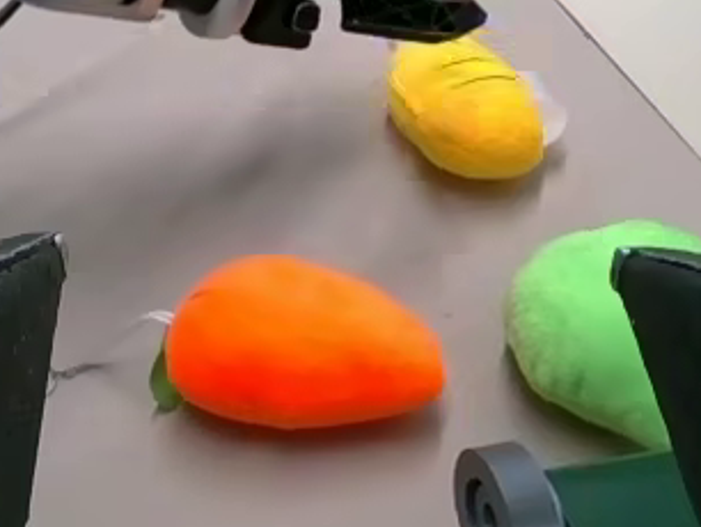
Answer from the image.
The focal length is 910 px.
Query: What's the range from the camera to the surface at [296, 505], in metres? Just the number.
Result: 0.302
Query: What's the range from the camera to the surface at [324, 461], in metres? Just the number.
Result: 0.316
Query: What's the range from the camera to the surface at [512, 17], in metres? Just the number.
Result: 0.594
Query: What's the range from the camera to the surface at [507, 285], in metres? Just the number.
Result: 0.397
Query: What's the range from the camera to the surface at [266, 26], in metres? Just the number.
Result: 0.389
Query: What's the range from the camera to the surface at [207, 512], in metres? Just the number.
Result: 0.296
